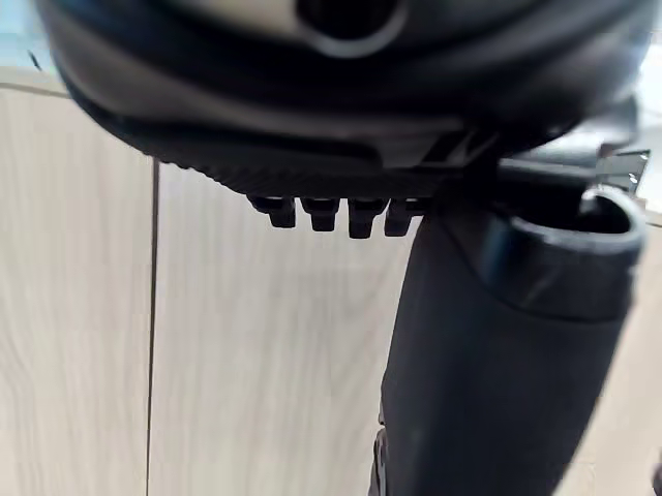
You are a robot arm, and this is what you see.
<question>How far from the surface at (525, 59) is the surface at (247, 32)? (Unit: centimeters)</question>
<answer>3.7 cm</answer>
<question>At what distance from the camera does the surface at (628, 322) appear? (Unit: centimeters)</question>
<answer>46.9 cm</answer>
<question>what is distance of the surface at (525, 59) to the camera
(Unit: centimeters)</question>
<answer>4.2 cm</answer>
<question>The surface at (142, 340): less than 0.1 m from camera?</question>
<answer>no</answer>
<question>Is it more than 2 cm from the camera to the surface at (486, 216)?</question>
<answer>yes</answer>
